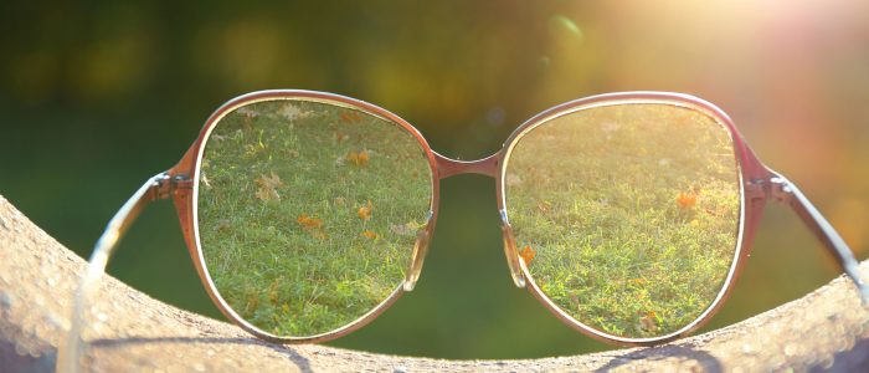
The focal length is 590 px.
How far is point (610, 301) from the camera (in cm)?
13.8
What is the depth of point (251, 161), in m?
0.143
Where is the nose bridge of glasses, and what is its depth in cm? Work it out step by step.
Pixel: (466, 165)
Edges: (437, 167), (497, 165)
Span in the image = √((497 - 437)² + (167 - 165)²) = 60 px
Physical span ≈ 1.4 cm
Distance from the camera = focal length · physical span / span in the image = 590 · 1.4 / 60 = 13.8 cm
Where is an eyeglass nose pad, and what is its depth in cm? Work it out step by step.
Pixel: (418, 254)
Edges: (407, 290), (432, 211)
Span in the image = √((432 - 407)² + (290 - 211)²) = 83 px
Physical span ≈ 2.0 cm
Distance from the camera = focal length · physical span / span in the image = 590 · 2.0 / 83 = 14.2 cm
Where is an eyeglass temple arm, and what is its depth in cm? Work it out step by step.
Pixel: (818, 229)
Edges: (774, 177), (868, 301)
Span in the image = √((868 - 774)² + (301 - 177)²) = 156 px
Physical span ≈ 2.9 cm
Distance from the camera = focal length · physical span / span in the image = 590 · 2.9 / 156 = 11.0 cm
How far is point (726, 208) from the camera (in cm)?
13.2
